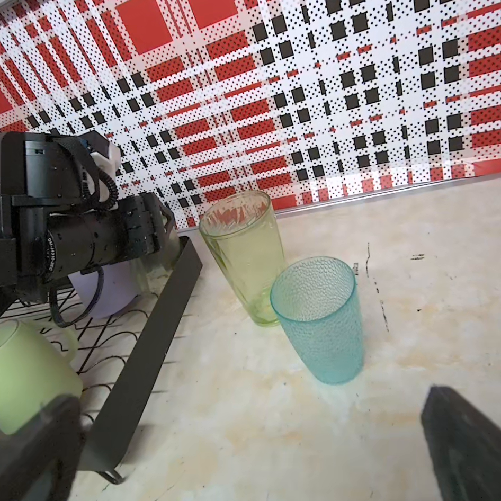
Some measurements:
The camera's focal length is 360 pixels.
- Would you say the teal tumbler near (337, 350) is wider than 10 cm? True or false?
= false
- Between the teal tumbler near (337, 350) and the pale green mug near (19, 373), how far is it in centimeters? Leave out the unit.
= 31.5
